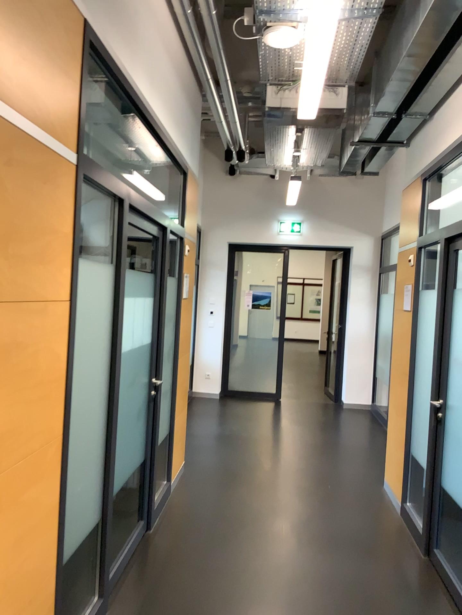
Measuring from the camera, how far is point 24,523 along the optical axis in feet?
5.41

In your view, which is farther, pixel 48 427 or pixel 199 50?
pixel 199 50

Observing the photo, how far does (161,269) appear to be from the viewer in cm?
392

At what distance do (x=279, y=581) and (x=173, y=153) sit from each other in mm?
2789

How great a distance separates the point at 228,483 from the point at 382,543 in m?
1.38

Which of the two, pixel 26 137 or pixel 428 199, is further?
pixel 428 199

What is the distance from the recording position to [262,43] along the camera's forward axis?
3051mm

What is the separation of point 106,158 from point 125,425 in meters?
2.24

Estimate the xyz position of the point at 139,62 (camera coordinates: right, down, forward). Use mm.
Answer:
(-469, -1236, 2656)

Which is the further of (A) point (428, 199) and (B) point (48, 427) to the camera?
(A) point (428, 199)

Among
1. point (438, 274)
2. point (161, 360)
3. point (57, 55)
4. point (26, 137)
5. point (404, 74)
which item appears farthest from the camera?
point (161, 360)

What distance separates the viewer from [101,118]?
4.49 metres

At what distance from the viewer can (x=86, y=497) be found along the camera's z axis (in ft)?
7.36

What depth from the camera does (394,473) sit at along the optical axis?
411 cm

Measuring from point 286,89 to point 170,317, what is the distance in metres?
1.87

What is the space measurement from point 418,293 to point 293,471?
2.00 meters

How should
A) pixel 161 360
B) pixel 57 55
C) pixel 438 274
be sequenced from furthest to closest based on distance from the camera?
pixel 161 360
pixel 438 274
pixel 57 55

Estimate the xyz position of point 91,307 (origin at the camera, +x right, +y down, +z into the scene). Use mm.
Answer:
(-605, 29, 2238)

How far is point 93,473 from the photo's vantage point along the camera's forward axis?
90.6 inches

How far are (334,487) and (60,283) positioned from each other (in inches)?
132

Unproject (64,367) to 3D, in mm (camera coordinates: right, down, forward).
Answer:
(-603, 244, 1872)

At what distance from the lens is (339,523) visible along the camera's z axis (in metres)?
3.70

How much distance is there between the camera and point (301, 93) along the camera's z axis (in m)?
3.09
